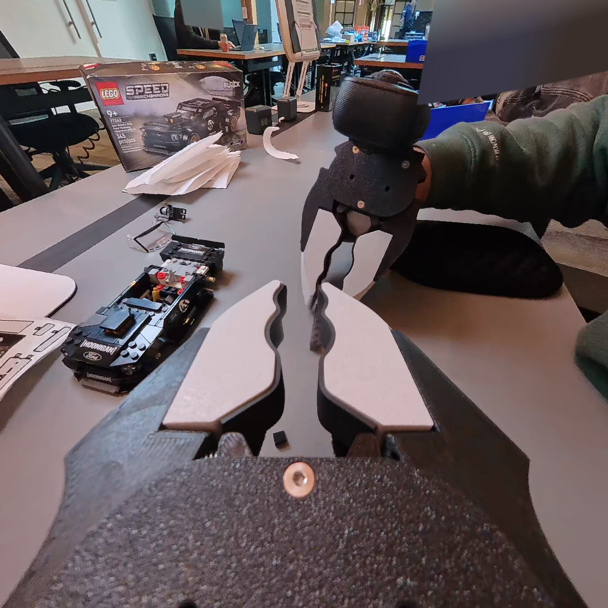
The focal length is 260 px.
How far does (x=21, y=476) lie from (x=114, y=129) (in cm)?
51.8

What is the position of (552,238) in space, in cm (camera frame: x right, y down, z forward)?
(170.1, -44.5, 174.4)

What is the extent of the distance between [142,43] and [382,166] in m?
6.61

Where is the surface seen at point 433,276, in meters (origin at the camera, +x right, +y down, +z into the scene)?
(0.144, -0.031, 0.282)

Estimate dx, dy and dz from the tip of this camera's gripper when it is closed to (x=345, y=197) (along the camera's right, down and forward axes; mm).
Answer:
(36, -79, 68)

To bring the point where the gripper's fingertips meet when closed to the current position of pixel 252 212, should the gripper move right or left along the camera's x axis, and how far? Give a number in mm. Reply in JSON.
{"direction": "left", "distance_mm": 79}

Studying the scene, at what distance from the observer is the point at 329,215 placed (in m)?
0.22

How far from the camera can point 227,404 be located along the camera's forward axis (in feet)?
0.22

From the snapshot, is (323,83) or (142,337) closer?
(142,337)

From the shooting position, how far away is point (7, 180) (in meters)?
1.04

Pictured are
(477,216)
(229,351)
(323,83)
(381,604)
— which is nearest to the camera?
(381,604)

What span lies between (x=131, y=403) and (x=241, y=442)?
0.106 feet

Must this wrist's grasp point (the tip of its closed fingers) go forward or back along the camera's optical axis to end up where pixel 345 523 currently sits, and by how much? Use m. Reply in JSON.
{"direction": "back", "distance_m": 0.100}

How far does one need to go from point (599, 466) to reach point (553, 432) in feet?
0.09

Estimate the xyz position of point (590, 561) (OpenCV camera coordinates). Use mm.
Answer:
(155, 139, 138)

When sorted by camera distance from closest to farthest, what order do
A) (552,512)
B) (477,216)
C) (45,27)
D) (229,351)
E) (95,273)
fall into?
(229,351), (552,512), (95,273), (477,216), (45,27)

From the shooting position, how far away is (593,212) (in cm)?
26.7

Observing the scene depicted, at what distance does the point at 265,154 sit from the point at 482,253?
0.51 m

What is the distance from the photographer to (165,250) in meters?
0.28

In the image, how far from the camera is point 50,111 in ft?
5.05

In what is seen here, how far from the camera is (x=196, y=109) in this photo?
0.49 meters

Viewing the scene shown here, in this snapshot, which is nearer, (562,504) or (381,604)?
(381,604)

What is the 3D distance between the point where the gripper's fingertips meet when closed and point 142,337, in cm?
14.2

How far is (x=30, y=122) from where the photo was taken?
149.1 centimetres

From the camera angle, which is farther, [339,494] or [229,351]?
[229,351]

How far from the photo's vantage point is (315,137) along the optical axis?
2.322 ft

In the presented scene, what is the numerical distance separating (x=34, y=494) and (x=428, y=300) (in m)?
0.34
